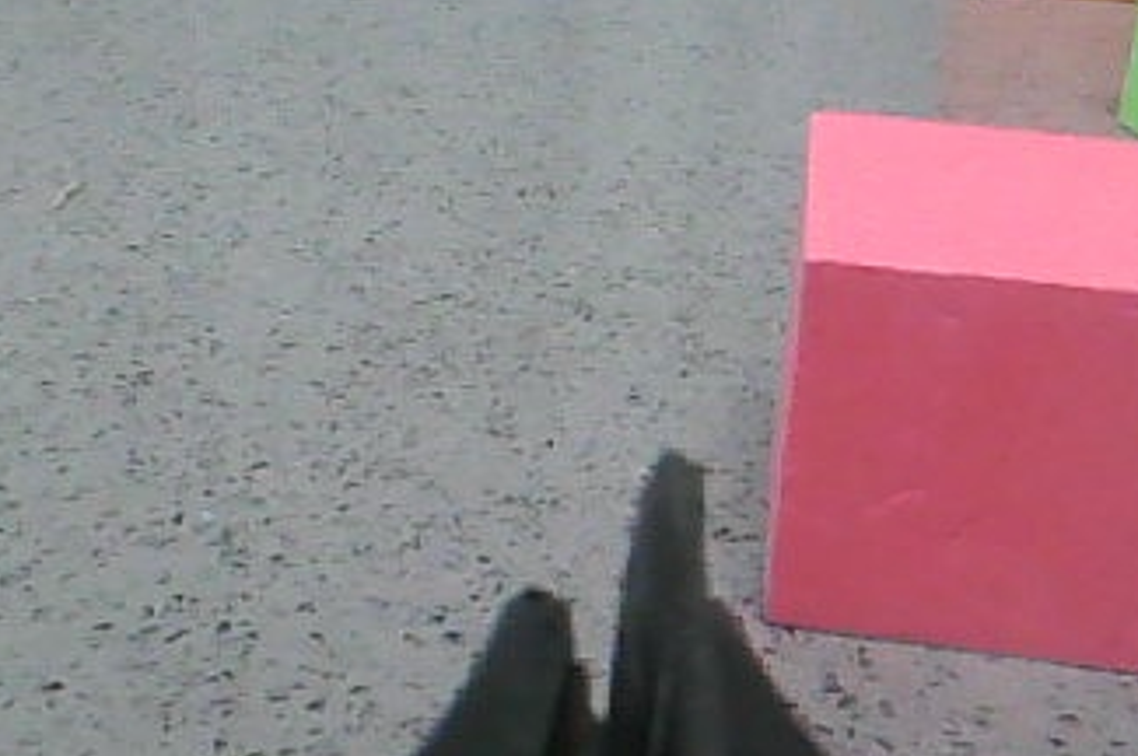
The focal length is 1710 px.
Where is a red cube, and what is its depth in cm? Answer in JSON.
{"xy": [1024, 302], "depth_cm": 22.9}
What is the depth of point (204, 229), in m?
0.371
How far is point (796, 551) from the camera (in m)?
0.250
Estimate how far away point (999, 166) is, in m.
0.264
